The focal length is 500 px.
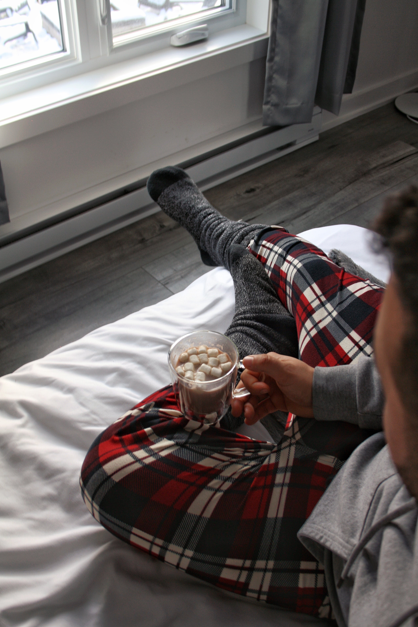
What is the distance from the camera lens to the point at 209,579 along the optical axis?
658 mm

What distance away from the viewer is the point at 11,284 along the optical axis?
1605 millimetres

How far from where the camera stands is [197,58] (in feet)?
5.67

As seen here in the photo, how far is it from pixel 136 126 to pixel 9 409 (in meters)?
1.18

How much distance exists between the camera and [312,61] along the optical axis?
1.83 m

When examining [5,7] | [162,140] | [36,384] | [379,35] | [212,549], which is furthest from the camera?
[379,35]

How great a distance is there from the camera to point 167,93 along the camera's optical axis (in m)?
1.74

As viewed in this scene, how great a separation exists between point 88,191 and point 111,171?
0.36 feet

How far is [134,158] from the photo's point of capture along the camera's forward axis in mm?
1781

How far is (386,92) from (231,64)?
1.03 m

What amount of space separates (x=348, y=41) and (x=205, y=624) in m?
1.95

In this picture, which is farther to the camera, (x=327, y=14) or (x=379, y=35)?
(x=379, y=35)

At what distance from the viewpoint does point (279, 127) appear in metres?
2.10

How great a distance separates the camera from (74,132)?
1.59 m

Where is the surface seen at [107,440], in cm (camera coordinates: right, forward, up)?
(-15, 74, -19)

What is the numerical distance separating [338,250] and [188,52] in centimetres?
103

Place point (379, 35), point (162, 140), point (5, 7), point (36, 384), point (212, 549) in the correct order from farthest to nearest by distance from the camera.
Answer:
point (379, 35)
point (162, 140)
point (5, 7)
point (36, 384)
point (212, 549)

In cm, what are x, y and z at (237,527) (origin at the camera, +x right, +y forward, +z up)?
(4, 66, -28)

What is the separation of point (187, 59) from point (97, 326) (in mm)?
966

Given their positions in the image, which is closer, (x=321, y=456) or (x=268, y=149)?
(x=321, y=456)

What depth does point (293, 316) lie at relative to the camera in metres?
1.02

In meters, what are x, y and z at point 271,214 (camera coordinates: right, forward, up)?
(0.23, 1.87, 0.37)
